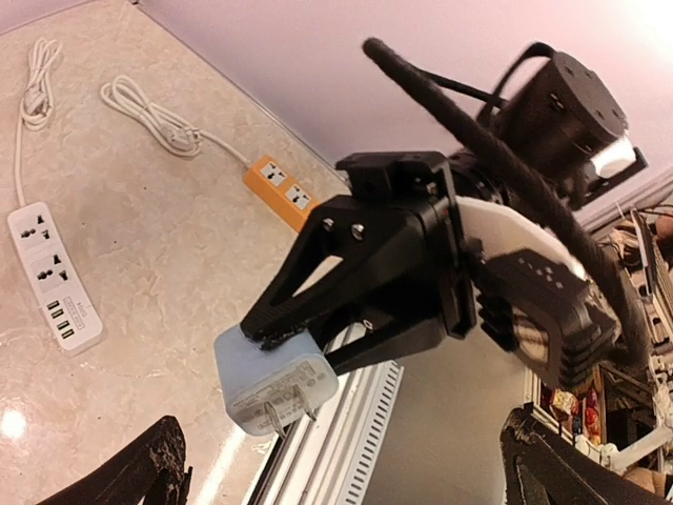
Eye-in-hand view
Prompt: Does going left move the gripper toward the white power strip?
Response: yes

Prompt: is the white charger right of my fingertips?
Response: no

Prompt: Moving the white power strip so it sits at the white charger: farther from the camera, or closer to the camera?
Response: closer

